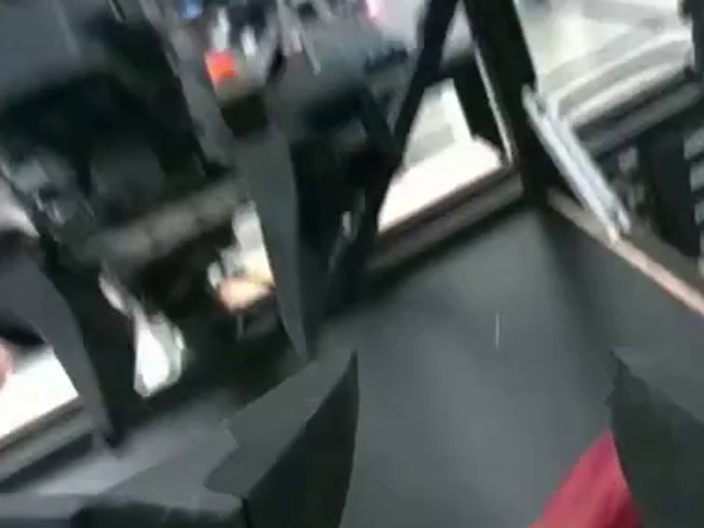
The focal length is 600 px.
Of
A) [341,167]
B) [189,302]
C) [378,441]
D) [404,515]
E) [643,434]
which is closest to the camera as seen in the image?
[643,434]

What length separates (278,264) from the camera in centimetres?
21.2

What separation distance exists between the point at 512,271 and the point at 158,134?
13.15 inches

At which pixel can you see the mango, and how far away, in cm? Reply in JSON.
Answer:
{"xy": [582, 523], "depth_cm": 27.5}

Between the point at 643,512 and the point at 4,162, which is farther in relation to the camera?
the point at 4,162

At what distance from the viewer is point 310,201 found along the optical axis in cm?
23.2

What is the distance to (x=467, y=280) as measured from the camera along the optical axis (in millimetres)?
514

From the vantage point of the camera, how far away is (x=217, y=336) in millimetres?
559

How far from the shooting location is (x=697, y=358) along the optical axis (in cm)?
34.7

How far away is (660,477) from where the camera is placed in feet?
0.264

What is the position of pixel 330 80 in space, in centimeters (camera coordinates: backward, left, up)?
(-23.1, 0.7, 7.0)

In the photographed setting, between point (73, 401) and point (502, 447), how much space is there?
0.449 metres

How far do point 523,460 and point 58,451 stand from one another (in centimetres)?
43.3

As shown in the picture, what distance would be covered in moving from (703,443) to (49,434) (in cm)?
63.7

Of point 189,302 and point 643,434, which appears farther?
point 189,302

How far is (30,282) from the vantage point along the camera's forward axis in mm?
235

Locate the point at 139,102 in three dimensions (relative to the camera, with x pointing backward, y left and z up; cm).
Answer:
(-23.0, 7.6, 5.9)

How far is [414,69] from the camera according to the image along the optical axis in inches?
18.73
